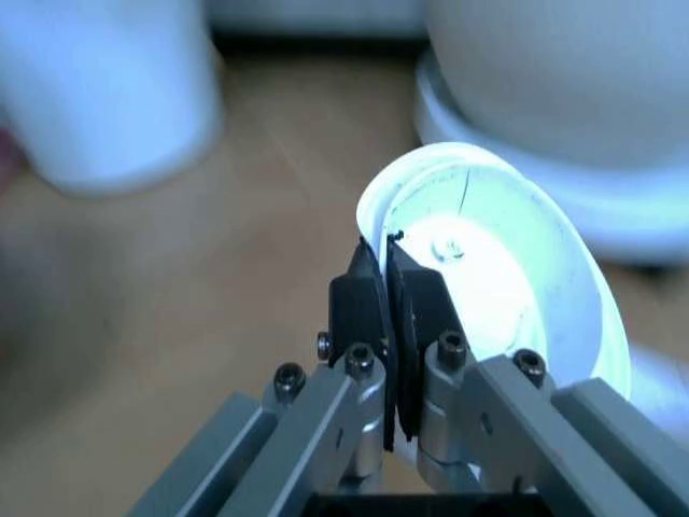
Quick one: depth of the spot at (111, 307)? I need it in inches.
The camera is 18 in from the spot at (111, 307).

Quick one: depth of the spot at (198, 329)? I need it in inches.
The camera is 17 in from the spot at (198, 329).

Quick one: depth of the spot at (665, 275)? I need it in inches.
The camera is 17 in from the spot at (665, 275).

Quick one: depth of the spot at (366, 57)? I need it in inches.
The camera is 35 in from the spot at (366, 57).

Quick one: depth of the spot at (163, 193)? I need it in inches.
The camera is 24 in from the spot at (163, 193).

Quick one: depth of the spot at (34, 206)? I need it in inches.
The camera is 24 in from the spot at (34, 206).

